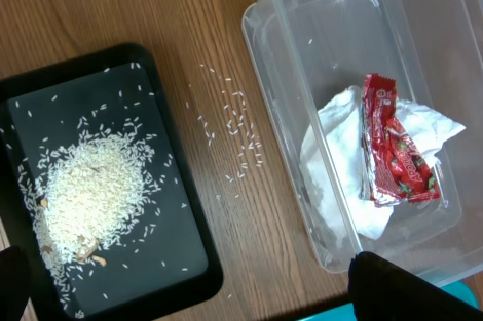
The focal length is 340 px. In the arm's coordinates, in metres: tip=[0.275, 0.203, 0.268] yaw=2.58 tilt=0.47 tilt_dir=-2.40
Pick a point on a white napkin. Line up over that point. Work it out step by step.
White napkin: pixel (430, 127)
Where the gripper would land: (158, 177)
Error right in the picture ≈ 0.277 m
Error up in the picture ≈ 0.056 m
Picture right, in the arm's axes = (cos(yaw), sin(yaw)) = (cos(2.58), sin(2.58)) = (-0.846, 0.533)
Picture up, in the arm's axes = (-sin(yaw), cos(yaw)) = (-0.533, -0.846)
Move = error right × picture right + error up × picture up = 0.277 × (-0.846, 0.533) + 0.056 × (-0.533, -0.846) = (-0.264, 0.100) m
Goal = tip + move = (0.275, 0.203) + (-0.264, 0.100) = (0.011, 0.303) m
Length of the move = √((-0.264)² + 0.100²) = 0.282 m
Lined up to begin with (within 0.02 m)? 0.282 ≥ 0.02, so no
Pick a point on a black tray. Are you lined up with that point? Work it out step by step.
Black tray: pixel (151, 289)
Where the gripper would land: (158, 177)
Error right in the picture ≈ -0.007 m
Error up in the picture ≈ -0.126 m
Picture right, in the arm's axes = (cos(yaw), sin(yaw)) = (cos(2.58), sin(2.58)) = (-0.846, 0.533)
Picture up, in the arm's axes = (-sin(yaw), cos(yaw)) = (-0.533, -0.846)
Move = error right × picture right + error up × picture up = -0.007 × (-0.846, 0.533) + (-0.126) × (-0.533, -0.846) = (0.073, 0.103) m
Goal = tip + move = (0.275, 0.203) + (0.073, 0.103) = (0.348, 0.306) m
Length of the move = √(0.073² + 0.103²) = 0.126 m
Lined up (within 0.02 m)? 0.126 ≥ 0.02, so no
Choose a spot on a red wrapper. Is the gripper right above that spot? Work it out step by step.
Red wrapper: pixel (398, 178)
Where the gripper would land: (158, 177)
Error right in the picture ≈ 0.236 m
Error up in the picture ≈ 0.003 m
Picture right, in the arm's axes = (cos(yaw), sin(yaw)) = (cos(2.58), sin(2.58)) = (-0.846, 0.533)
Picture up, in the arm's axes = (-sin(yaw), cos(yaw)) = (-0.533, -0.846)
Move = error right × picture right + error up × picture up = 0.236 × (-0.846, 0.533) + 0.003 × (-0.533, -0.846) = (-0.201, 0.123) m
Goal = tip + move = (0.275, 0.203) + (-0.201, 0.123) = (0.074, 0.326) m
Length of the move = √((-0.201)² + 0.123²) = 0.236 m
Lined up (within 0.02 m)? 0.236 ≥ 0.02, so no
